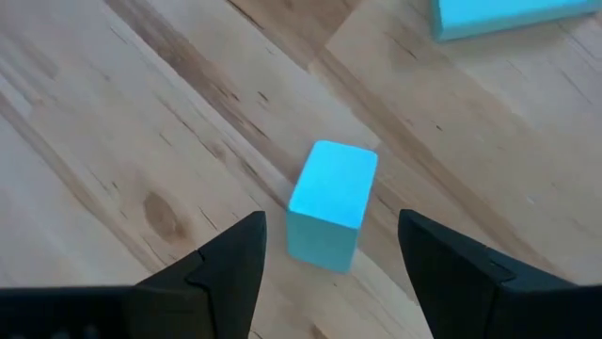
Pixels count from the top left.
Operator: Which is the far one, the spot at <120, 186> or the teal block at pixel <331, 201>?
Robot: Of the two, the spot at <120, 186> and the teal block at pixel <331, 201>, the farther is the spot at <120, 186>.
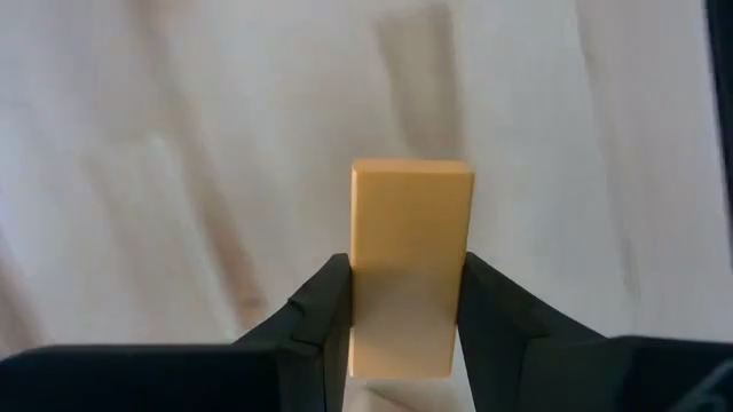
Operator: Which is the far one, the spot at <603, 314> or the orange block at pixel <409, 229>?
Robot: Of the two, the spot at <603, 314> and the orange block at pixel <409, 229>, the farther is the spot at <603, 314>.
